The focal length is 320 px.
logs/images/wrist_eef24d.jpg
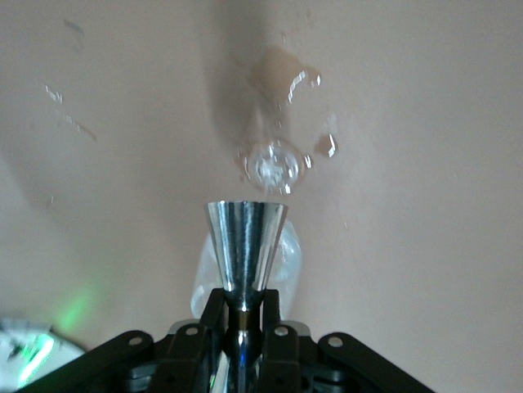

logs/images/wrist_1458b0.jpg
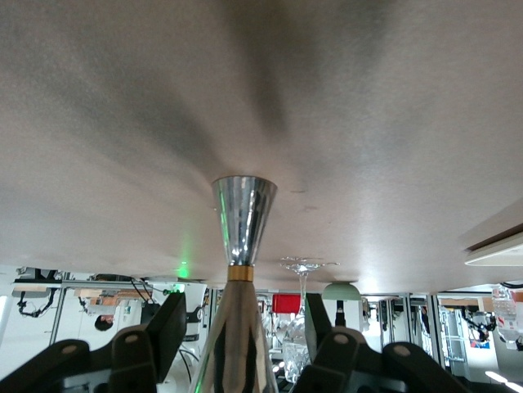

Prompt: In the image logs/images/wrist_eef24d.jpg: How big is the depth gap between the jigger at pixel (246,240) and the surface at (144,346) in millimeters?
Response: 30 mm

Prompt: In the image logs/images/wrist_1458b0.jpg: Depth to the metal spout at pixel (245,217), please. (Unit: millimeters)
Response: 181 mm

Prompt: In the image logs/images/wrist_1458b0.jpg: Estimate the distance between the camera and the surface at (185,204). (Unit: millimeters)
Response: 235 mm

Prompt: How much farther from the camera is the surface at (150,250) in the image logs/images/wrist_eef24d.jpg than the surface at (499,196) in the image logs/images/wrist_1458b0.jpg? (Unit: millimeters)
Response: 288 mm

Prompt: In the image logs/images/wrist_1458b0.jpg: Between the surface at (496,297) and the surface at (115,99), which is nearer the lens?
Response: The surface at (115,99)

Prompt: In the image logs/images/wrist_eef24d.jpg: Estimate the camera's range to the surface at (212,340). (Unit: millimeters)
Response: 124 mm

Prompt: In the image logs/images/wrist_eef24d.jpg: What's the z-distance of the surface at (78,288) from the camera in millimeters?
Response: 580 mm

